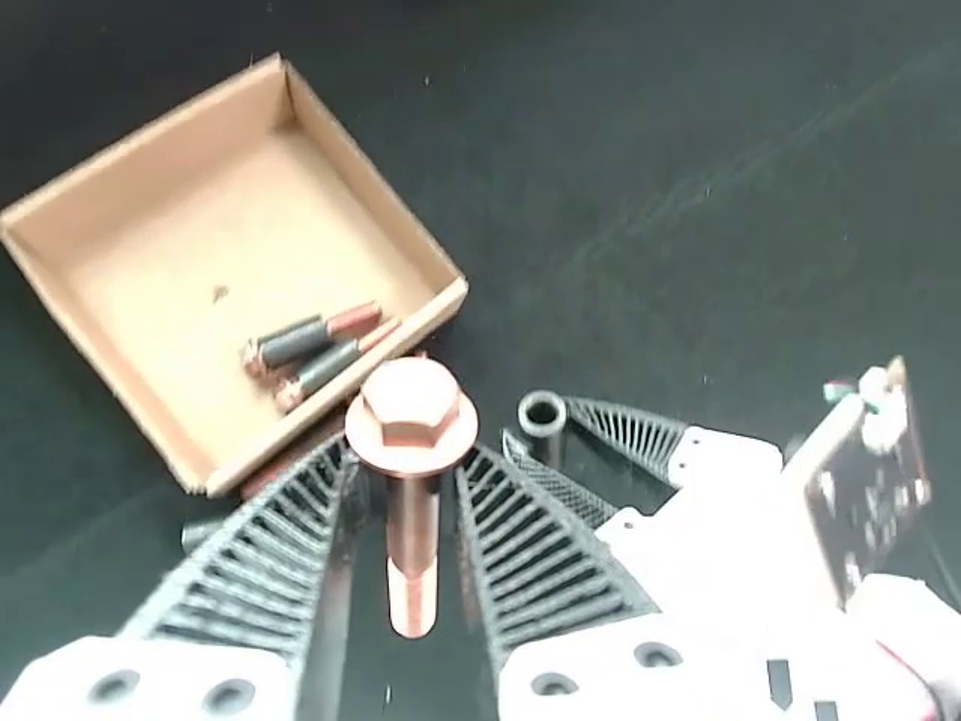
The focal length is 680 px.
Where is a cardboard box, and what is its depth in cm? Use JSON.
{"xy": [237, 218], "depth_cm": 35.9}
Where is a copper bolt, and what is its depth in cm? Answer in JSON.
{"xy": [412, 419], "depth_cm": 10.9}
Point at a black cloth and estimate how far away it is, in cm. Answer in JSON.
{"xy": [692, 203], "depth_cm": 42.7}
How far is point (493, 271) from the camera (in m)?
0.387
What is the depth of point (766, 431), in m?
0.392
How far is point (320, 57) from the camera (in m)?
0.404
